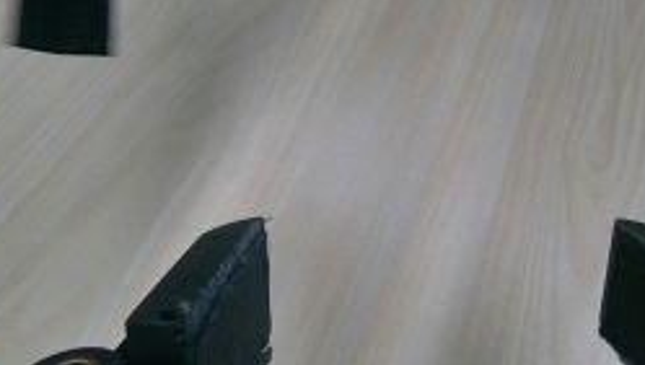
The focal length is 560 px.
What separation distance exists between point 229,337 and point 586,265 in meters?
0.150

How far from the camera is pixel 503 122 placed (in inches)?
9.25

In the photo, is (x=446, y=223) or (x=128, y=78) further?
(x=128, y=78)

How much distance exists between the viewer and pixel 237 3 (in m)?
0.314

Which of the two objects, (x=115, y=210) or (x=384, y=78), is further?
(x=384, y=78)

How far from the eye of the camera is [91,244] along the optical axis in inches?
8.91

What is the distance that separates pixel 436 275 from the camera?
0.639ft

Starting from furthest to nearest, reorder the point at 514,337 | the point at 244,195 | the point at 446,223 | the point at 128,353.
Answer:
1. the point at 244,195
2. the point at 446,223
3. the point at 514,337
4. the point at 128,353

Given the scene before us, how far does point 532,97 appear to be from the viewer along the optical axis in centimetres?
24.3

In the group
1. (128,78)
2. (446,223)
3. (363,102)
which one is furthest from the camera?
(128,78)

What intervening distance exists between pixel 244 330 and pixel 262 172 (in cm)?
15.1

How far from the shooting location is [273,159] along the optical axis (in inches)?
9.47

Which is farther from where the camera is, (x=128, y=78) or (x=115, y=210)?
(x=128, y=78)

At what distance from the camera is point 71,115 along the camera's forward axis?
27.5 cm

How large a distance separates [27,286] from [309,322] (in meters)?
0.108

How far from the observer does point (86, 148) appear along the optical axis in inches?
10.21

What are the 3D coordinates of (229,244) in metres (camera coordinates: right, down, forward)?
(-0.015, 0.010, 0.093)

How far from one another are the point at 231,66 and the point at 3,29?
0.135 m

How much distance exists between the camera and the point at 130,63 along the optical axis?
11.55 inches

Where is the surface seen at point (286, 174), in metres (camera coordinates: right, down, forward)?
(-0.014, -0.003, 0.234)

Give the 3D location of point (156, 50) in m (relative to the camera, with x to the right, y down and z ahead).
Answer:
(-0.082, -0.065, 0.298)

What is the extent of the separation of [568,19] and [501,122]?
80 millimetres

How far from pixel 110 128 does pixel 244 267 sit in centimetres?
19.8
